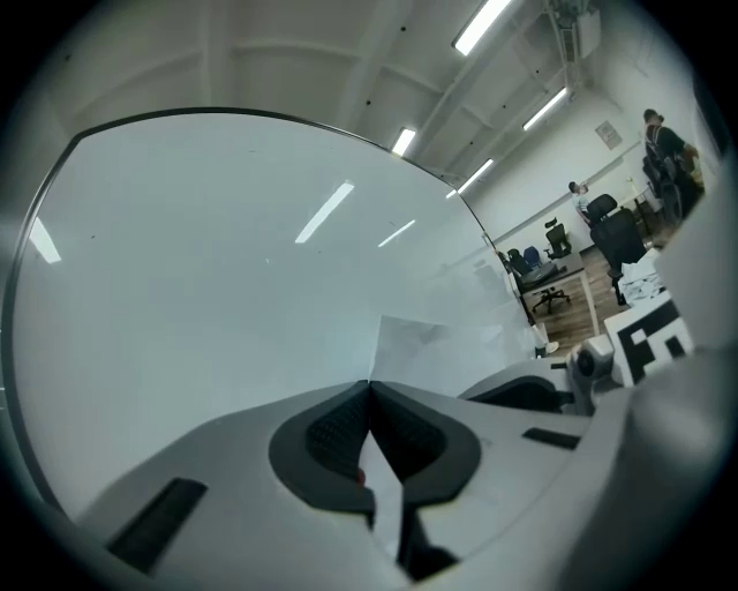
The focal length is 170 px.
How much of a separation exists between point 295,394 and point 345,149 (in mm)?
363

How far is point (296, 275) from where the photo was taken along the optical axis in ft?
0.400

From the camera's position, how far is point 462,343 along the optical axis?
8.37 inches

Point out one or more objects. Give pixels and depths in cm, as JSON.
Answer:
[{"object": "paper", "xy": [444, 348], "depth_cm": 18.6}]

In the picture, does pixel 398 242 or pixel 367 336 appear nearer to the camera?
pixel 367 336

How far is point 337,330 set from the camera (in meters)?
0.124

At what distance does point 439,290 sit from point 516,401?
15.7 cm

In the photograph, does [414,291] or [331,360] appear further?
[414,291]

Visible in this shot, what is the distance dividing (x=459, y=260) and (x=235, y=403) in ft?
1.253

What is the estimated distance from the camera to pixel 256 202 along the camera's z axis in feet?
0.406

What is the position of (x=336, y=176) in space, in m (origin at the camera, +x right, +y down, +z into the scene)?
(-0.044, -0.159, 0.203)

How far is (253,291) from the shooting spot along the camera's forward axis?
0.328 ft

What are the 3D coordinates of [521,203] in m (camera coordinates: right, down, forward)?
(4.136, -2.489, 3.488)

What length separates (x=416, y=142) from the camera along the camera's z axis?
2.569 metres

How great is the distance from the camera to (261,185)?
133 millimetres

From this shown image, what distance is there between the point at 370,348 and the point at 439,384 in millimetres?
91

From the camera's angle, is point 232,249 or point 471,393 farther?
point 471,393

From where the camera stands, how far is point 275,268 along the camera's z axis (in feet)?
0.375
